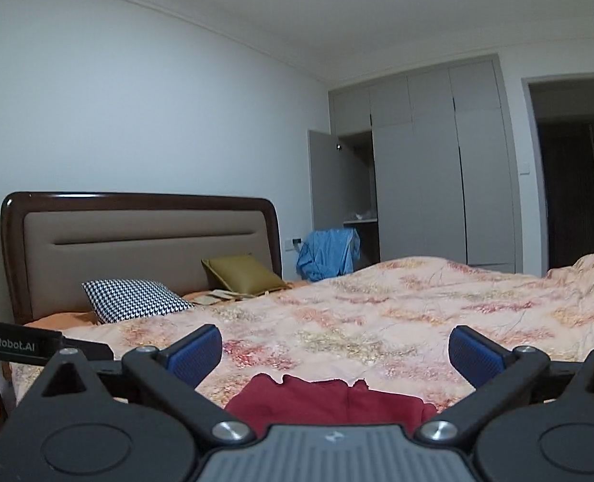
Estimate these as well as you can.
From where the picture was taken, pixel column 232, row 346 is about 0.84 m away.
The vector from pixel column 171, row 50 to pixel column 349, row 401 has a length of 2.52 m.
The distance between the lens and pixel column 151, row 178 is 2.09 m.
